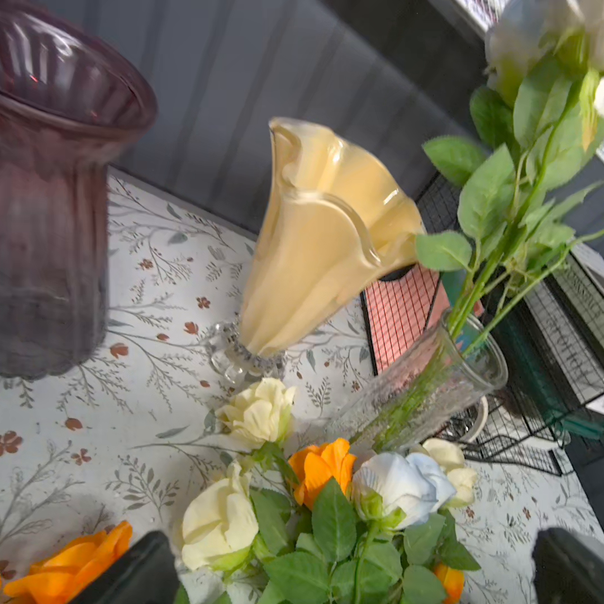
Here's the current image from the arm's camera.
the ruffled orange marigold at <58, 578> side relative to gripper (left/right):
Left.
jaw tips to the cream-yellow wavy-rimmed vase at <342, 224> forward along the gripper's axis:
194 mm.
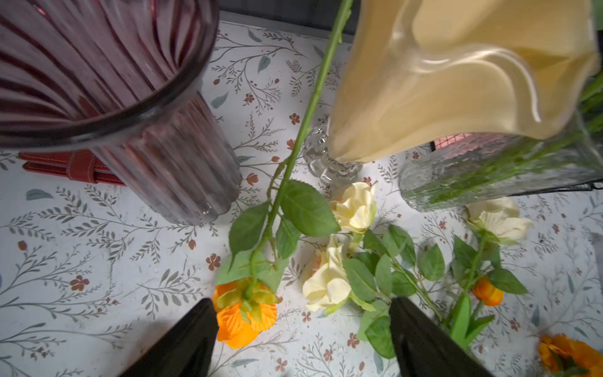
the red wallet at <78, 165> side relative to gripper (left/right):
Left.
jaw tips to the red wallet at <78, 165> forward along the gripper's axis:
140 mm.
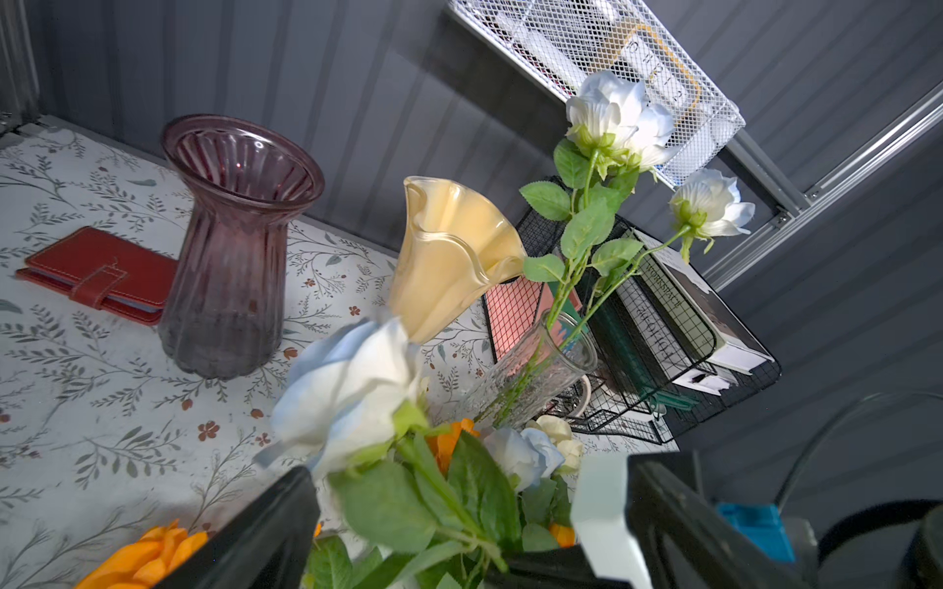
the ruffled orange marigold at <145, 561> side relative to gripper (left/right):
Left.
jaw tips to the ruffled orange marigold at <145, 561> forward along the gripper's axis:
49 mm.
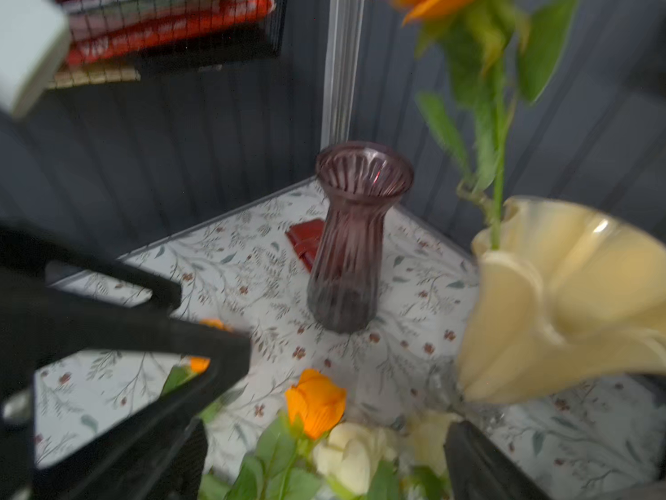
the orange rose at <313, 399> side relative to gripper (left/right):
Left.
jaw tips to the orange rose at <313, 399> forward along the gripper's axis:
152 mm.
